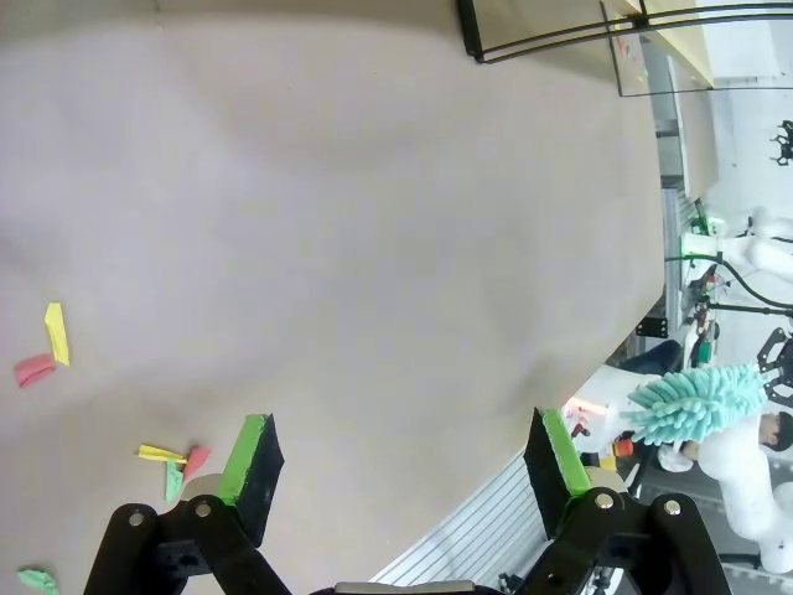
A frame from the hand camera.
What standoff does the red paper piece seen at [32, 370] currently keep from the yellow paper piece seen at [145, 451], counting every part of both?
about 63 millimetres

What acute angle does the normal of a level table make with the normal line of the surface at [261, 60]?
about 0 degrees

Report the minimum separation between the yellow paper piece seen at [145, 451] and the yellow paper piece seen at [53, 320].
about 59 millimetres

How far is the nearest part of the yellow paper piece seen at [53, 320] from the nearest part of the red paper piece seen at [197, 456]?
about 84 millimetres

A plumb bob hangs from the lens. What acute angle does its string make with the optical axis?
about 43 degrees

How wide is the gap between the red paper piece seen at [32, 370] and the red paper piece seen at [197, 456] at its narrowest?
about 89 millimetres

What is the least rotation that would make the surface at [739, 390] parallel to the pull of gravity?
about 57 degrees

